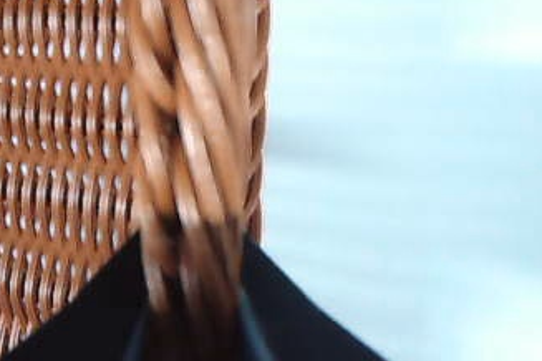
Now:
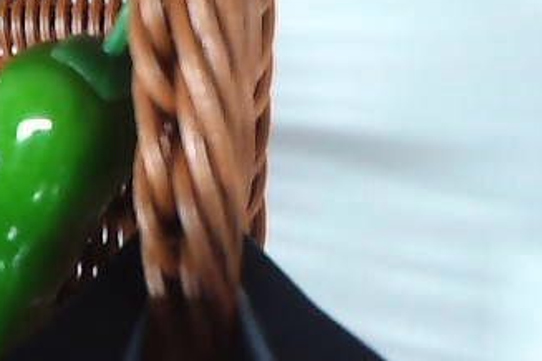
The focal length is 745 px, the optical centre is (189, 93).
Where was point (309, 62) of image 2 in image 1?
hidden
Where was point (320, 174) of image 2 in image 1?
hidden
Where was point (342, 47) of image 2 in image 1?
out of view
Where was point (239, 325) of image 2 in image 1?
on the gripper
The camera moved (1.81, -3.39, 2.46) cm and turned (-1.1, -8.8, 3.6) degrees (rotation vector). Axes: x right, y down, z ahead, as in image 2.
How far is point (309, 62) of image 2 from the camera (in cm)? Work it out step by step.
Match in image 1: hidden, so can't triangulate
Depth by eye ≈ 27.7 cm
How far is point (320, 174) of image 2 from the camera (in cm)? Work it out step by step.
Match in image 1: hidden, so can't triangulate
Depth by eye ≈ 26.9 cm
